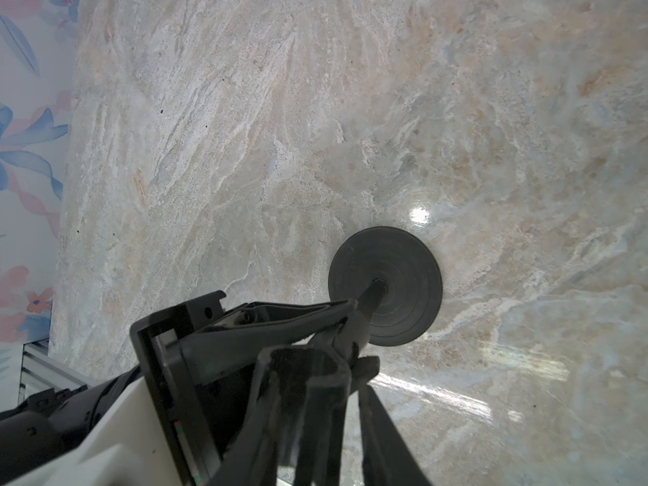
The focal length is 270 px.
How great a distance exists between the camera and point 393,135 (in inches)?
11.29

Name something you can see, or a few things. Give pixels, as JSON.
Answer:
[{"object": "thin rod", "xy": [365, 310]}]

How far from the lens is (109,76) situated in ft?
1.48

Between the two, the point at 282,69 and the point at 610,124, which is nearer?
the point at 610,124

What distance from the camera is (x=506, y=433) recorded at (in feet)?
0.81

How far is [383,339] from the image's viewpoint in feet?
0.93

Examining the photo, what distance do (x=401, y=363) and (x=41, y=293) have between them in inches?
27.00

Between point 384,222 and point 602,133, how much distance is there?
0.19m

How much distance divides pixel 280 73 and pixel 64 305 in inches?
20.73

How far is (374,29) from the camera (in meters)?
0.29

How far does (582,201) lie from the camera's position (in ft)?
0.76

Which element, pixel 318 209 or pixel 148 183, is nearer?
pixel 318 209

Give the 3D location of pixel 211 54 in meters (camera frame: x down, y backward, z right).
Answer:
(-0.241, -0.374, -0.154)

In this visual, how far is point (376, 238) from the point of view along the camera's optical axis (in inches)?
11.28

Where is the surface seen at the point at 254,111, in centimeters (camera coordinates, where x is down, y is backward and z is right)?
(-15.7, -34.8, -8.9)

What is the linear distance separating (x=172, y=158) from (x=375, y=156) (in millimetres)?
296

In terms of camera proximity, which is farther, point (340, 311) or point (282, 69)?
point (282, 69)

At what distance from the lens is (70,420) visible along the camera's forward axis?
14.6 cm
